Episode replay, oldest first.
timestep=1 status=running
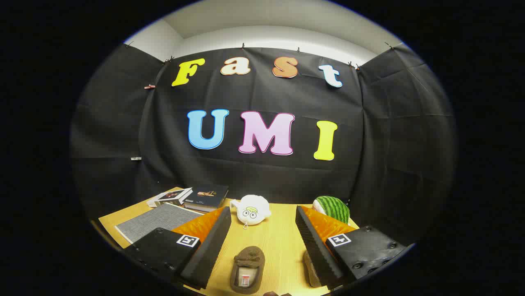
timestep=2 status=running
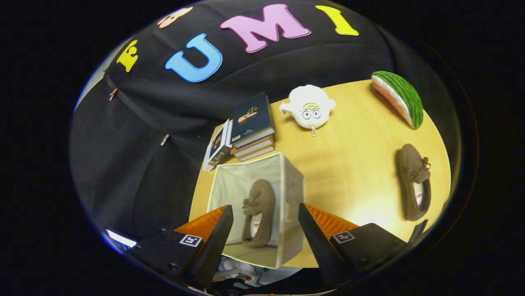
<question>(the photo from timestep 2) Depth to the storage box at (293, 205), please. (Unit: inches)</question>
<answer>About 9.8 in</answer>
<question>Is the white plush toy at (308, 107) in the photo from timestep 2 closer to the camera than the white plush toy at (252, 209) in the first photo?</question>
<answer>Yes</answer>
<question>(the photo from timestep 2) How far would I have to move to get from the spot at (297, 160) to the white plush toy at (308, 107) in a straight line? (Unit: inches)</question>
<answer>About 8.3 in</answer>
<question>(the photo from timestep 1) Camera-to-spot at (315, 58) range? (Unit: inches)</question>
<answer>About 33.4 in</answer>
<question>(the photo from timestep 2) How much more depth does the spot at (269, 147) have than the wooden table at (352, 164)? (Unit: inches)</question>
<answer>About 6.7 in</answer>
